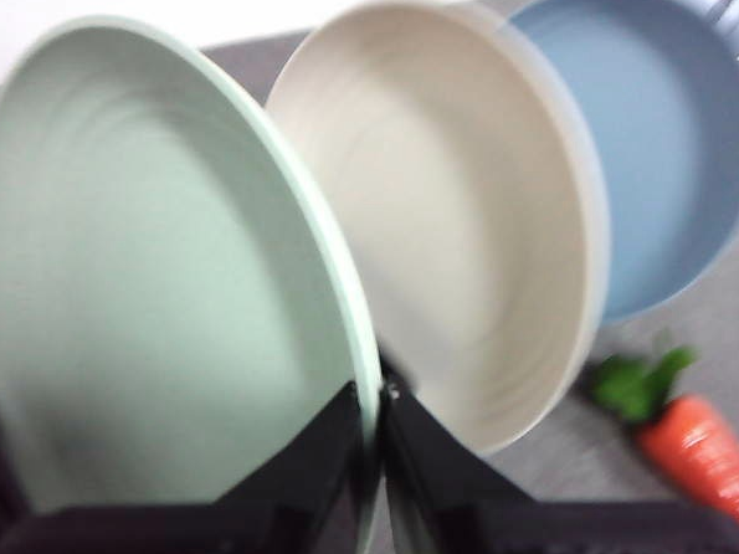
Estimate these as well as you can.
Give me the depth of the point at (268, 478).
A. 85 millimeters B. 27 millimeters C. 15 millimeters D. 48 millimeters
A.

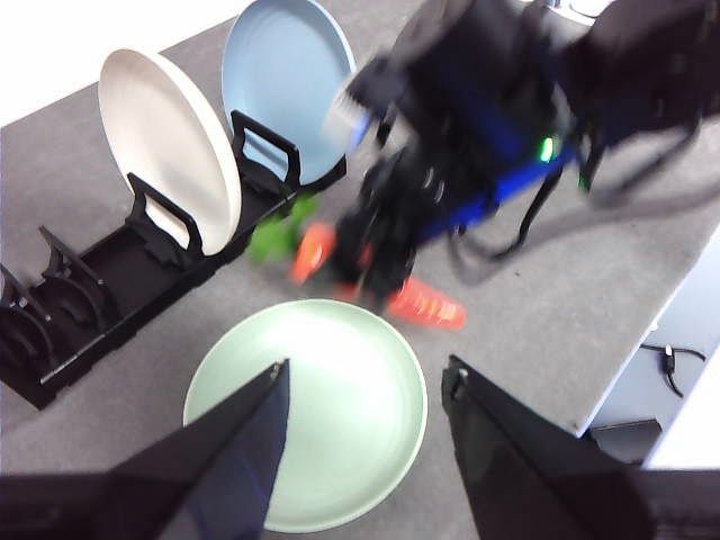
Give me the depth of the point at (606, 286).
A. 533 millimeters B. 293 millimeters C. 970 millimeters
A.

